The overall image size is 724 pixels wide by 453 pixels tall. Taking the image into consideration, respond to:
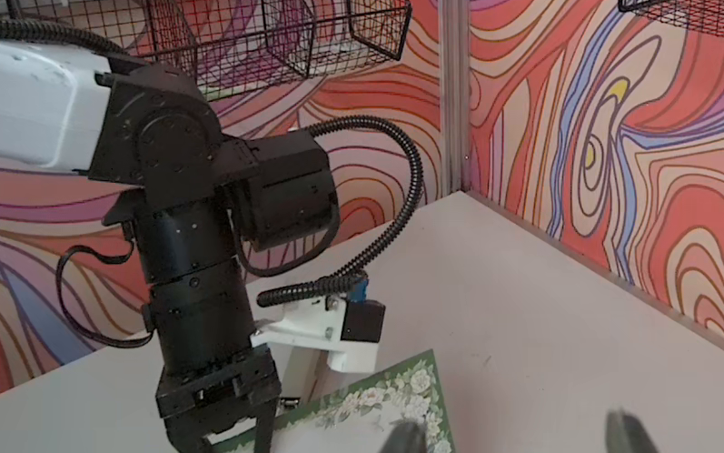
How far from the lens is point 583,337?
70.8 cm

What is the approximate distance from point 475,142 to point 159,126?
678mm

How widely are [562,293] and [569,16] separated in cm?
34.1

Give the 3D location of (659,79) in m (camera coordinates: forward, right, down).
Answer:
(0.664, 0.356, -0.160)

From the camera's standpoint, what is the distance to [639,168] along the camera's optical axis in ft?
2.407

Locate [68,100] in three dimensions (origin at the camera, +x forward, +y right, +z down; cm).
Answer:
(38.2, -15.5, -6.9)

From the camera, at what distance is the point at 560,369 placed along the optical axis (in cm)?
67.6

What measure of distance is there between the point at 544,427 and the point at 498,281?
0.226 metres

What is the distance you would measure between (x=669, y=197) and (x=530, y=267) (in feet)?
0.688

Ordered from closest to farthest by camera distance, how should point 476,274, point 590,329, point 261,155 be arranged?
1. point 261,155
2. point 590,329
3. point 476,274

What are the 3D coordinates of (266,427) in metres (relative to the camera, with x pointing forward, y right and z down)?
(0.475, -0.056, 0.122)

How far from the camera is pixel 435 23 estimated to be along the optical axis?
0.916 metres

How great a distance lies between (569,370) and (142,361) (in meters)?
0.463

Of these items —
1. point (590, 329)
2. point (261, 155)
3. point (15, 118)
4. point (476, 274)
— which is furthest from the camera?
point (476, 274)

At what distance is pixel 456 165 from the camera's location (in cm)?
102.7

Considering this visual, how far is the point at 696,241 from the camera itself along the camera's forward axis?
69.1 centimetres

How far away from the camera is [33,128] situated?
0.383m

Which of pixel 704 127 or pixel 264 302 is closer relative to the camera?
pixel 264 302

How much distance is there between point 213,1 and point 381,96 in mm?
278

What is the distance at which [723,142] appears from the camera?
0.620m

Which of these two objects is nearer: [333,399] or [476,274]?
[333,399]

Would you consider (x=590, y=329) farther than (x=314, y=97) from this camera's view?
No

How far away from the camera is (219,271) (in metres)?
0.455
